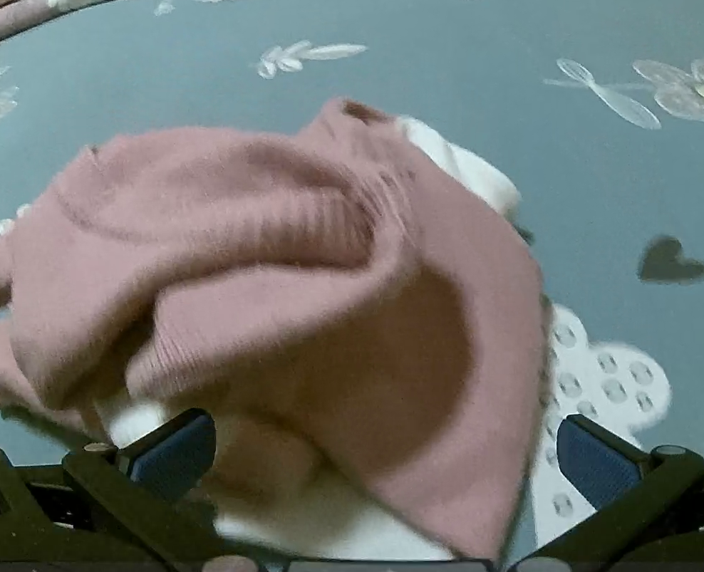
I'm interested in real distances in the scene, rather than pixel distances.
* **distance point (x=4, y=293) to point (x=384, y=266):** 186 millimeters
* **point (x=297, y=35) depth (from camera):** 550 millimeters
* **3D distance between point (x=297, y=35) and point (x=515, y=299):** 459 millimeters
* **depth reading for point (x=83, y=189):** 203 millimeters
